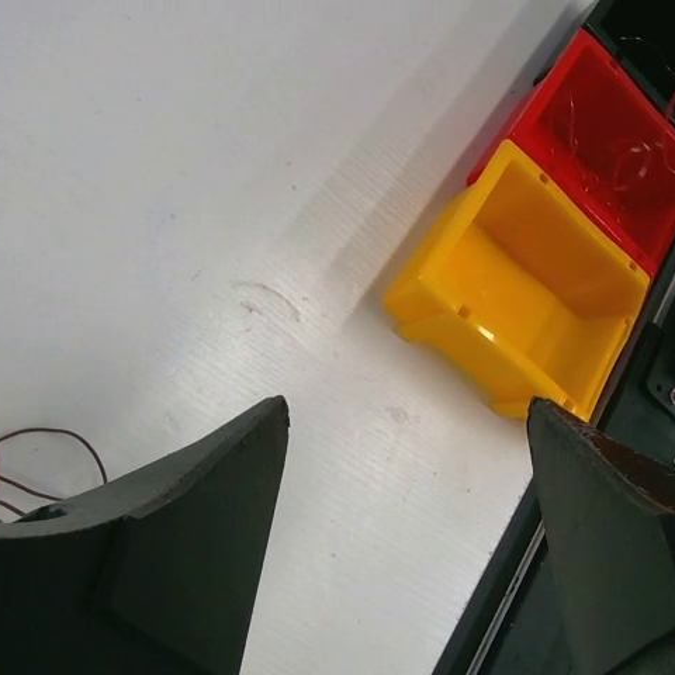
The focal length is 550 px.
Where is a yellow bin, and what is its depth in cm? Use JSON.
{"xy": [516, 287], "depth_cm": 42.0}
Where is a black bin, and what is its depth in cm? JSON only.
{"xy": [657, 38], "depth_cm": 46.6}
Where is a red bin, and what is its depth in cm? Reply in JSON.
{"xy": [595, 134], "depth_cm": 43.6}
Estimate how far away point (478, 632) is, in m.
0.373
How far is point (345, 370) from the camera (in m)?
0.356
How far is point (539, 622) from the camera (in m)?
0.390
